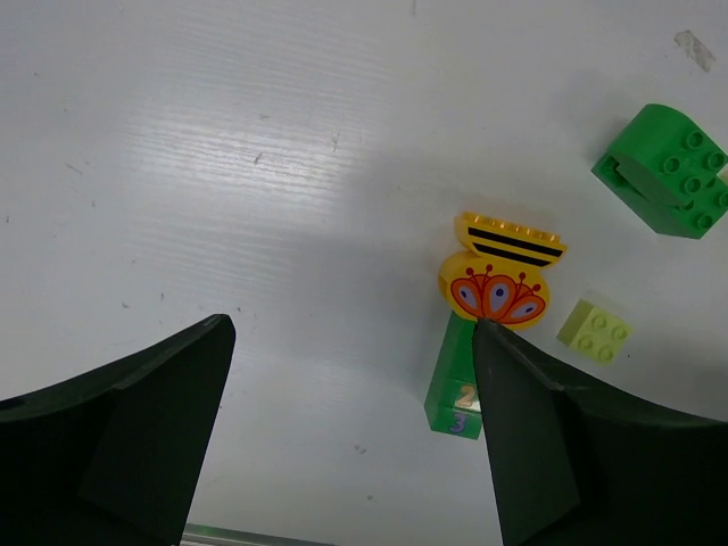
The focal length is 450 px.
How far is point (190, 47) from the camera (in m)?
0.266
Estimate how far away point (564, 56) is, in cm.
27.0
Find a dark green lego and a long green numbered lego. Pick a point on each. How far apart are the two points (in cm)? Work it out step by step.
Dark green lego: at (661, 165), depth ≈ 22.5 cm
Long green numbered lego: at (451, 404), depth ≈ 28.2 cm
Offset in the image plane ≈ 16.8 cm
Depth offset = 28.2 - 22.5 = 5.7 cm
Straight-line distance = √(offset in the image plane² + depth offset²) = √(16.8² + 5.7²) = 17.7 cm
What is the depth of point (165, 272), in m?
0.293
